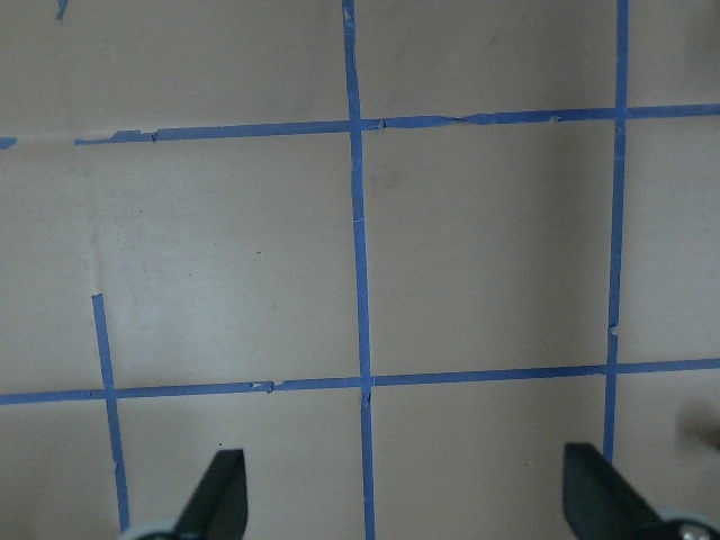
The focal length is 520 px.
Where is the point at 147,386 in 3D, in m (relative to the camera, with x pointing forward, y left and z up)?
(0.510, 0.208, -0.112)

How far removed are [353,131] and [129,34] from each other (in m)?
0.21

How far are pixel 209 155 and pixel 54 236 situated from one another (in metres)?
0.16

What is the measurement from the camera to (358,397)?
51.5 centimetres

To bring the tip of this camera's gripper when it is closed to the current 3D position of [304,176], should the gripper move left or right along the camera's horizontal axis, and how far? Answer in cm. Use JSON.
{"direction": "left", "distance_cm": 6.4}

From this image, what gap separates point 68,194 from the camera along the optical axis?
1.556 feet

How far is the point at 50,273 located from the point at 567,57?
510mm

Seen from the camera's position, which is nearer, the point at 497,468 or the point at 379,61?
the point at 379,61

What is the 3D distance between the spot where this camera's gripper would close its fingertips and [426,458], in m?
0.40

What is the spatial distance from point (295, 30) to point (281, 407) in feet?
1.15

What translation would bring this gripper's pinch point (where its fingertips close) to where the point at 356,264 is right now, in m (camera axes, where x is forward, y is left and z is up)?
(0.330, 0.017, 0.064)

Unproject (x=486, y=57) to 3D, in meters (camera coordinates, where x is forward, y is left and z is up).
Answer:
(0.456, -0.109, 0.187)

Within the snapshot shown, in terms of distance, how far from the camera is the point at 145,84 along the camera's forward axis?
0.46m

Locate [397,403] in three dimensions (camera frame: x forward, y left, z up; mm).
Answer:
(517, -36, -130)

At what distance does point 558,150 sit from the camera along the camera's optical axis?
0.47 meters

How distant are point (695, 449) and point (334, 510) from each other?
1.231ft

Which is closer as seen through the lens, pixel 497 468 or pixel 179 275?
pixel 179 275

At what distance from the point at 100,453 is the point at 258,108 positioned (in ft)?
1.22

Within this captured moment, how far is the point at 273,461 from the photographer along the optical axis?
526 mm

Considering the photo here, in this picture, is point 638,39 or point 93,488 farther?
point 93,488

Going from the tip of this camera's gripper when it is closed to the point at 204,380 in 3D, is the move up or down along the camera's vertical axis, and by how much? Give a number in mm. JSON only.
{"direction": "down", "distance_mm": 49}

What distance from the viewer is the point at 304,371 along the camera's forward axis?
510 mm

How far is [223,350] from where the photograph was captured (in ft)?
1.65

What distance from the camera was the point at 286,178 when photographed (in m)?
0.47

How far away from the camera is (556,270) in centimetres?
49.4
